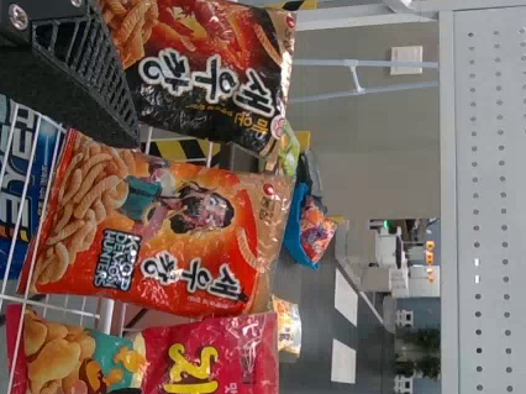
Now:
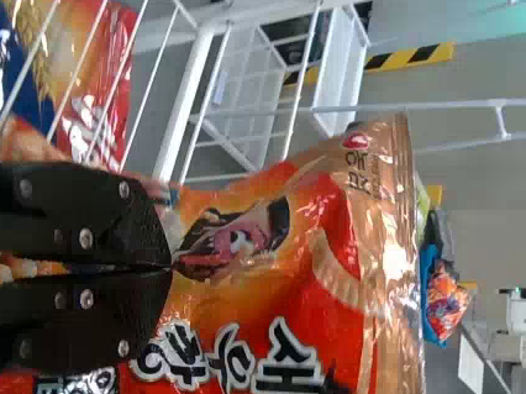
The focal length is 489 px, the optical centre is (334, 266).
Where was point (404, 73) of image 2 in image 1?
hidden
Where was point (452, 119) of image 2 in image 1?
[317, 73]
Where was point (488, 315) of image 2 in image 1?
[360, 250]
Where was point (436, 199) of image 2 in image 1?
[305, 144]
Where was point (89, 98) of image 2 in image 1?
hidden
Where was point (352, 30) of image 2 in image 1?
out of view
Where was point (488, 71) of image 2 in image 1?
[347, 30]
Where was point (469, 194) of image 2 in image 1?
[333, 139]
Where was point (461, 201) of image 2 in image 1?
[326, 146]
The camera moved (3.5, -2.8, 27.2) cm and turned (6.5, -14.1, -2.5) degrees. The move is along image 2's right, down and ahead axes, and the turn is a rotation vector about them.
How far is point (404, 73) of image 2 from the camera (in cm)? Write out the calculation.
In image 1: hidden, so can't triangulate
Estimated depth ≈ 184.7 cm
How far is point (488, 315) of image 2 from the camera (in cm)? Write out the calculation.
In image 1: (360, 250)
Lens distortion: small
With the camera's turn undone = (360, 250) rotated by (-6.5, 14.1, 2.5) degrees = (485, 310)
Shift in y = 310 - 315 = -5 px, too small to triangulate
Estimated depth ≈ 630.3 cm
